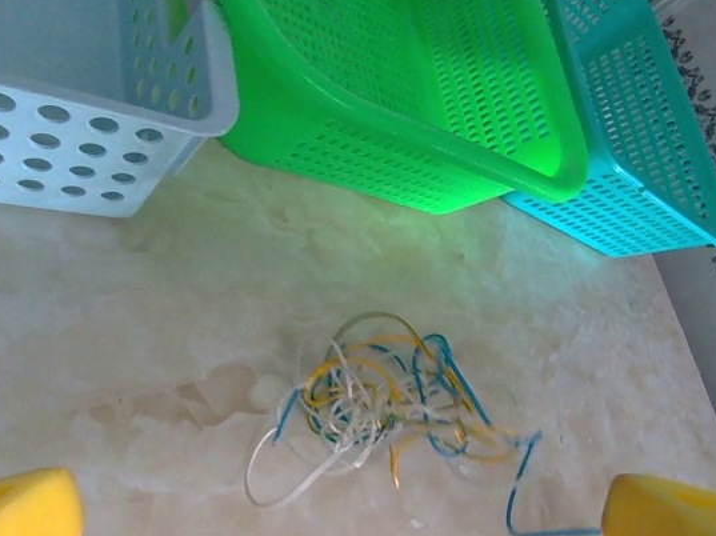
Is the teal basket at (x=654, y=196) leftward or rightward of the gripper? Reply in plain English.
The teal basket at (x=654, y=196) lies to the gripper's right.
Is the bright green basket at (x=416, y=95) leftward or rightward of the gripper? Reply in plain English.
The bright green basket at (x=416, y=95) lies to the gripper's right.
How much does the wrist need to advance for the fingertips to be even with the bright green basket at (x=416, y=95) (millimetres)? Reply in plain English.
In the gripper's forward direction, the gap from the tips to the bright green basket at (x=416, y=95) measures 381 millimetres.
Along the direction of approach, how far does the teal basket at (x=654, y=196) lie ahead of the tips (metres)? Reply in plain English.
The fingertips would draw level with the teal basket at (x=654, y=196) after a forward move of 0.307 metres.
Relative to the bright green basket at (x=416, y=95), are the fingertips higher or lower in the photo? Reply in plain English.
The fingertips are lower in the photo.
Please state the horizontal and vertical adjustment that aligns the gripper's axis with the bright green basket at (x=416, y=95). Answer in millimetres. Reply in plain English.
The alignment correction needed for the bright green basket at (x=416, y=95) in the gripper's frame is 59 millimetres right and 41 millimetres up.
